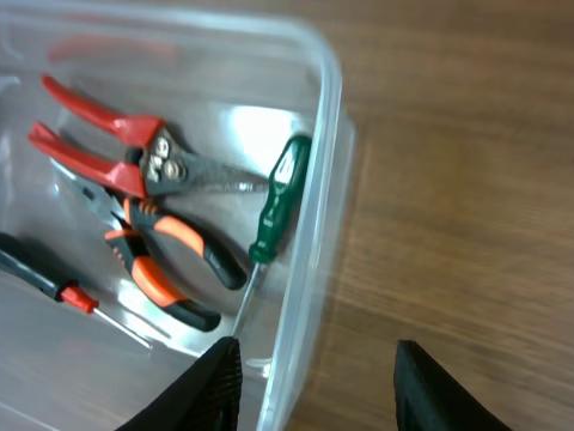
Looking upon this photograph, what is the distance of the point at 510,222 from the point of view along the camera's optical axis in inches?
7.30

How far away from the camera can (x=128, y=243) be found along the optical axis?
0.791ft

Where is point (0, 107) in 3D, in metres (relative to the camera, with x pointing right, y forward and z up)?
(-0.205, 0.292, 0.078)

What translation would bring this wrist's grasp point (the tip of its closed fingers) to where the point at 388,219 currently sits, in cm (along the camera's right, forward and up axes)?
(4.7, 11.1, 3.2)

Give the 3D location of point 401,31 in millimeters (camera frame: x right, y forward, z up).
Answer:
(60, 199, 97)

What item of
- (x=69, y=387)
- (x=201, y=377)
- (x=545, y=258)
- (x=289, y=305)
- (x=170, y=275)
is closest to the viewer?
(x=201, y=377)

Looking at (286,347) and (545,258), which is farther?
(286,347)

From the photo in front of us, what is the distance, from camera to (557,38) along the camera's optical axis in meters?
0.174

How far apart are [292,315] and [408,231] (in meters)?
0.082

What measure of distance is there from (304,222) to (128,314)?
5.45 inches

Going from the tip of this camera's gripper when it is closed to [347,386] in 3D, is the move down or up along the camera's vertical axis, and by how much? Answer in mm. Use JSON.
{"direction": "down", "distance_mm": 62}

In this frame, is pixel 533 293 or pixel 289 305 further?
pixel 289 305

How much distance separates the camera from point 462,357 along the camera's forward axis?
195 millimetres

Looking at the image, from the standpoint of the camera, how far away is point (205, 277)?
24.4 centimetres

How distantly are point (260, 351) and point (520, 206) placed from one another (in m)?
0.165

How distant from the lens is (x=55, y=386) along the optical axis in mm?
292

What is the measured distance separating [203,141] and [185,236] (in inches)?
2.29

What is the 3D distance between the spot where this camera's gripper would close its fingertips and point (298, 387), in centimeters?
14.8

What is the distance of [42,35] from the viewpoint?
278 mm

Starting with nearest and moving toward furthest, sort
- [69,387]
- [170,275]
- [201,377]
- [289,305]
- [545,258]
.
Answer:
[201,377] → [545,258] → [289,305] → [170,275] → [69,387]

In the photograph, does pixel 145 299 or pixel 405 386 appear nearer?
pixel 405 386

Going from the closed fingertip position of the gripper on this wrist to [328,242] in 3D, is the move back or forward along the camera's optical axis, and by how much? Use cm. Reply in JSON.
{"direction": "forward", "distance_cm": 12.2}

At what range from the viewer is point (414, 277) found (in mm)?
202

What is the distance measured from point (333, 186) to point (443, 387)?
0.507ft

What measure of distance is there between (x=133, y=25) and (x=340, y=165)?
163mm

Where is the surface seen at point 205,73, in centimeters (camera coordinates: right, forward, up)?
(-4.9, 23.7, 8.5)

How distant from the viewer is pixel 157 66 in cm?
24.8
